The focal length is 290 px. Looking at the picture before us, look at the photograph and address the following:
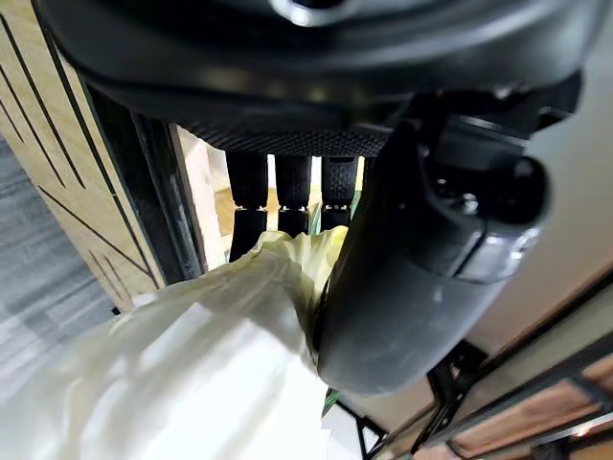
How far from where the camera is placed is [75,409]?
0.067 meters

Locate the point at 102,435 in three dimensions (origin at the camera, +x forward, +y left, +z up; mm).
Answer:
(65, 49, -43)

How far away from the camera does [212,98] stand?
48 millimetres

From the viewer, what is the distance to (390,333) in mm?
63

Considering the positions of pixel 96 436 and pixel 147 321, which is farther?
pixel 147 321

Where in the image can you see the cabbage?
(183, 375)

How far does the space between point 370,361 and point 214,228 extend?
21.9 centimetres

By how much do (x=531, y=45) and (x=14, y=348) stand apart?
1.314 m

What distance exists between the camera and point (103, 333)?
0.280 feet

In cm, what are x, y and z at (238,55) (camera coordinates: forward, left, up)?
(4.1, 1.2, 2.6)

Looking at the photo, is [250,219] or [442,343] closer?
[442,343]

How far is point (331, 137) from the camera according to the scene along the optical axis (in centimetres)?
9.1

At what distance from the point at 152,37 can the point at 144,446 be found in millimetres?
81

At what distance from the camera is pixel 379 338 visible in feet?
0.215

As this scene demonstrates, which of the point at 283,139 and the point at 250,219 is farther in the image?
the point at 250,219

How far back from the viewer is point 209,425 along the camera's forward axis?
0.250 ft

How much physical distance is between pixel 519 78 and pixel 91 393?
0.106 meters

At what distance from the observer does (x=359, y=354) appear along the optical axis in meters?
0.072
